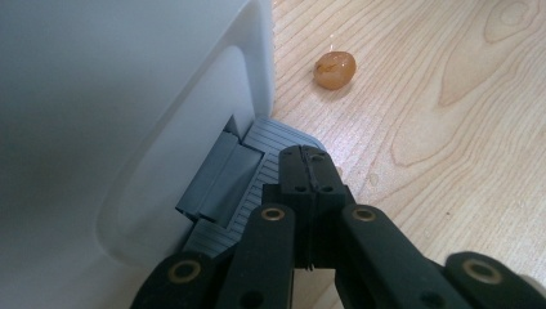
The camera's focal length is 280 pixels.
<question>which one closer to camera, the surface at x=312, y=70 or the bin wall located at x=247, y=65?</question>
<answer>the bin wall located at x=247, y=65</answer>
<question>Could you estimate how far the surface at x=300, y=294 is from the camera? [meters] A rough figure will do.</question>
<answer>0.11 m</answer>
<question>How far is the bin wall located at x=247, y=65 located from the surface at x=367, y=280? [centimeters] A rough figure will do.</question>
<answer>8 cm</answer>
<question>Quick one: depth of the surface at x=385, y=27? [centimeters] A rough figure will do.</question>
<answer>17 cm</answer>
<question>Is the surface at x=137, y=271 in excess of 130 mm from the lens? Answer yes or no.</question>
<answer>no</answer>
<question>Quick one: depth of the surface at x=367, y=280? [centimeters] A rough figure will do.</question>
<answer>6 cm</answer>
